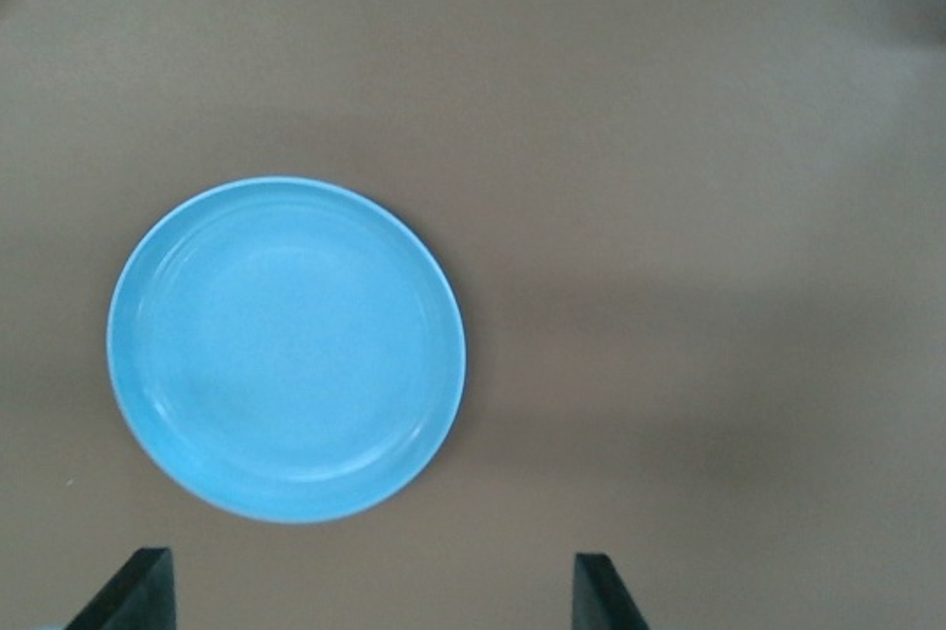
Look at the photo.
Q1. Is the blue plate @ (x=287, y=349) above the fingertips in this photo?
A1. Yes.

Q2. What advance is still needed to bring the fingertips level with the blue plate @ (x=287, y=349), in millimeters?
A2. 234 mm.

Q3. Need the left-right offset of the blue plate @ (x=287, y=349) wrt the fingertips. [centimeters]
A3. Left 6.6 cm.

